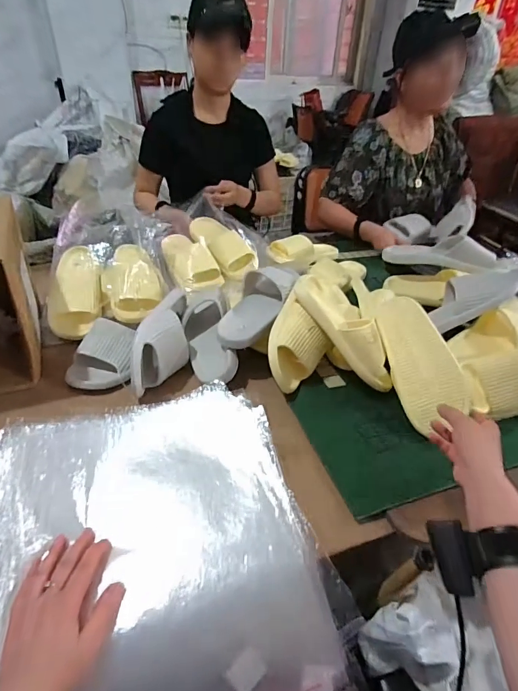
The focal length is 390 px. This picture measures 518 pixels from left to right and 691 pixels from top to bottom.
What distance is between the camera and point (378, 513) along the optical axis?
55.5 centimetres

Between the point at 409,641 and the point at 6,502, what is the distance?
552 millimetres

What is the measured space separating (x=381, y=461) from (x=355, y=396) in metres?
0.149

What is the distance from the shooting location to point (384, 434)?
64.4 cm

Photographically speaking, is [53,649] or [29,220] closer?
[53,649]

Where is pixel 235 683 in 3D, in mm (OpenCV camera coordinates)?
(-24, 353, 411)

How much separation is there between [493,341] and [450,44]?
0.978 meters

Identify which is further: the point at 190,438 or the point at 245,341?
the point at 245,341

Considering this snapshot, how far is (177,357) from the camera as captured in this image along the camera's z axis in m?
0.727

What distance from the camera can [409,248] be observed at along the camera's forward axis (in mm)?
955

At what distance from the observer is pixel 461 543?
411mm

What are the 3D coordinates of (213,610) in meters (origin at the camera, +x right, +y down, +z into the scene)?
(-0.050, 0.290, 0.431)

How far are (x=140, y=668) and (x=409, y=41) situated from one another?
1616 mm

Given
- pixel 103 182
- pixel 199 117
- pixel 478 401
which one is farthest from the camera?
pixel 103 182

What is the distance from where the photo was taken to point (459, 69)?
1.222 metres

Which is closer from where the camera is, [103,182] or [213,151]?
[213,151]

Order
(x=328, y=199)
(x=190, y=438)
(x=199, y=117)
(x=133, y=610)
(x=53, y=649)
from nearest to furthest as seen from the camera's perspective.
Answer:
(x=53, y=649)
(x=133, y=610)
(x=190, y=438)
(x=199, y=117)
(x=328, y=199)

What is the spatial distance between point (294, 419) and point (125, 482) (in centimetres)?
29.8

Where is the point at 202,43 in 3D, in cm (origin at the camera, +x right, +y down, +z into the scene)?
(-15.4, -81.9, 106.7)

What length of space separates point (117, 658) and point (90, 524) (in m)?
0.148

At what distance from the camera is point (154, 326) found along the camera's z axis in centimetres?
68.6

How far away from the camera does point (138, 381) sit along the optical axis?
2.131 feet

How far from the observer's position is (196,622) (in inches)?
16.67
